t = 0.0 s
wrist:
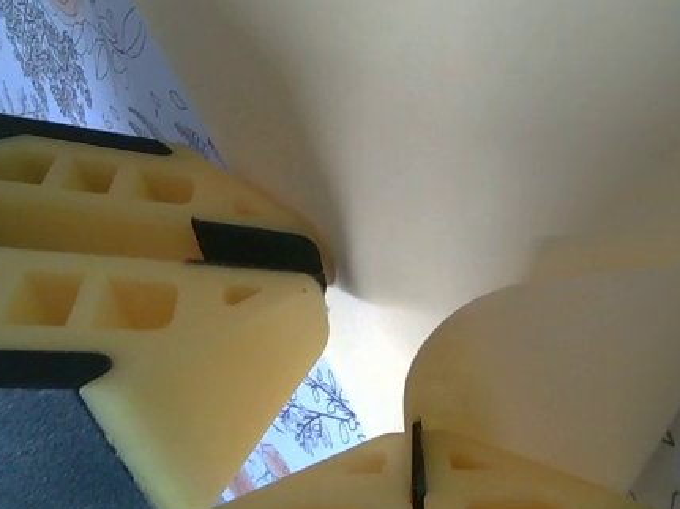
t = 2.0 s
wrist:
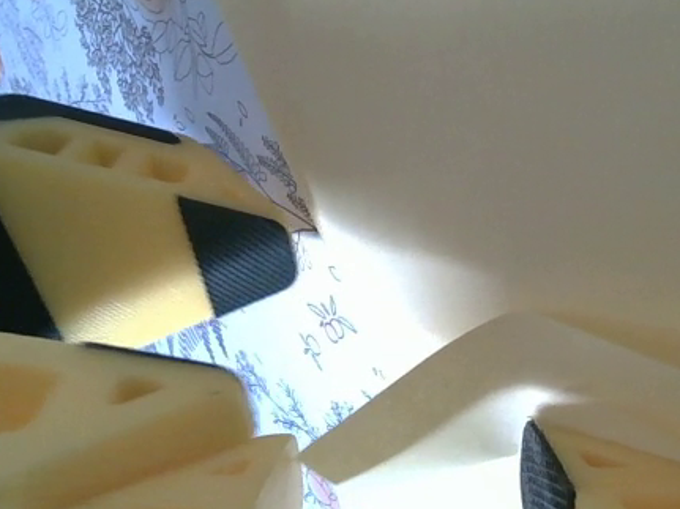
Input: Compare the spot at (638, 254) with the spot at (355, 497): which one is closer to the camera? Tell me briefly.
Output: The spot at (638, 254), it seems.
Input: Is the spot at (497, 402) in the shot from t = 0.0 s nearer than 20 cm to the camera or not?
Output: Yes.
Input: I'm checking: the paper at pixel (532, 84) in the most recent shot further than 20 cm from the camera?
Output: No.
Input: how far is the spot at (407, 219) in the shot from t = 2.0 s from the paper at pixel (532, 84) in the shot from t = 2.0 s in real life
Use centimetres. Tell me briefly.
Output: Somewhere around 3.7 cm.
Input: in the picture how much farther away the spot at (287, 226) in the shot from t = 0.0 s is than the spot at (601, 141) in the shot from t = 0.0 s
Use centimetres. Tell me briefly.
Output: Looks like 5.3 cm.
